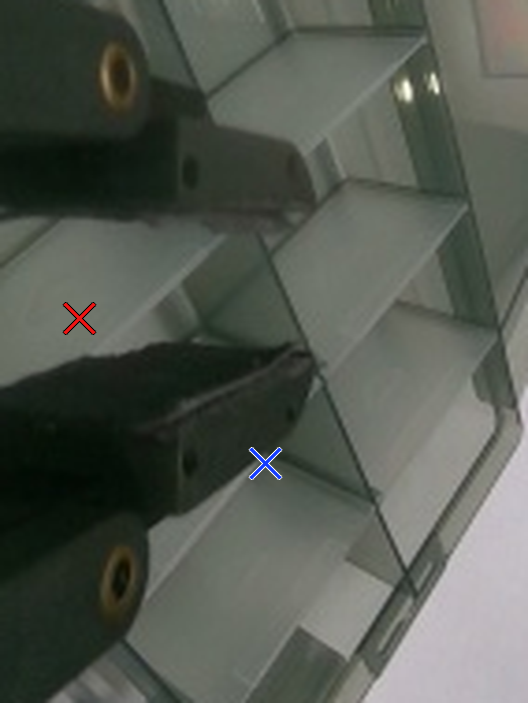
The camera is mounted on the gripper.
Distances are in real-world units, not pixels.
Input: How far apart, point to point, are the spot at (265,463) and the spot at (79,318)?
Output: 10.5 cm
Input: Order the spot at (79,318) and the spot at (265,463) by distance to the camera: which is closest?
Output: the spot at (79,318)
